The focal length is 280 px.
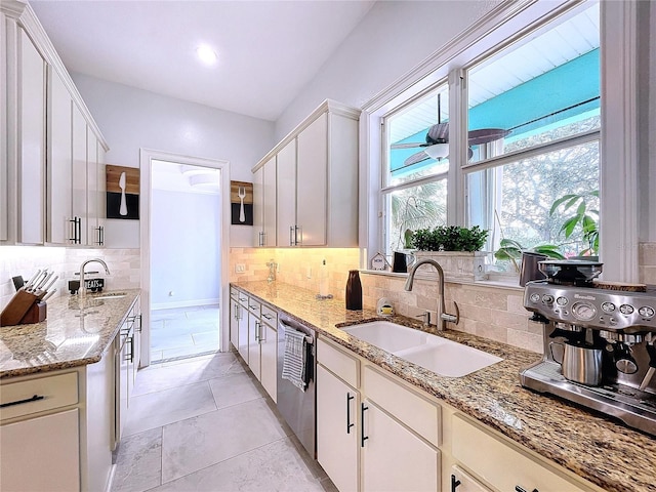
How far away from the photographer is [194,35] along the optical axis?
7.73 feet

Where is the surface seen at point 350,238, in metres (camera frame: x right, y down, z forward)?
(0.17, -0.06, 2.24)

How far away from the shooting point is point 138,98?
317 cm

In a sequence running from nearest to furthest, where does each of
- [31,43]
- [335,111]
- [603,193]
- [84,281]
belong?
1. [603,193]
2. [31,43]
3. [335,111]
4. [84,281]

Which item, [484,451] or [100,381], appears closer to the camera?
[484,451]

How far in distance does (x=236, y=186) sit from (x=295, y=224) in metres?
1.57

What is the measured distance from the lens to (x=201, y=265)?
6.69m

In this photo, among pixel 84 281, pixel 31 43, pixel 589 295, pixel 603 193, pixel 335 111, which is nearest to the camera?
pixel 589 295

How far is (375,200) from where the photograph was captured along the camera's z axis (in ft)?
7.24

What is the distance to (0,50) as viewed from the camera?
4.17ft

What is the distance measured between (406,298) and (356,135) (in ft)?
4.36

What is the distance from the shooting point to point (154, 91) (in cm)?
322

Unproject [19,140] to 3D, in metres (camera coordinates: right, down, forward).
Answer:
(-1.45, -0.49, 1.33)

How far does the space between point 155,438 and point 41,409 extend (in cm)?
120

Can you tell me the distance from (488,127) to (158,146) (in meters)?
3.36

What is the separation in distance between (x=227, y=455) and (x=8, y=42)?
8.23ft

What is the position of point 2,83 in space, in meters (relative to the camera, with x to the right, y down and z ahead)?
(-1.47, -0.73, 1.28)

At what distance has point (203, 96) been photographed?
3322 mm

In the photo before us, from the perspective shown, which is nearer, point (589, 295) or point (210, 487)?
point (589, 295)

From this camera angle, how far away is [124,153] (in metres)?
3.11

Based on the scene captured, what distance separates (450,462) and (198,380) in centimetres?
274

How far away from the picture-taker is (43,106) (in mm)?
1568
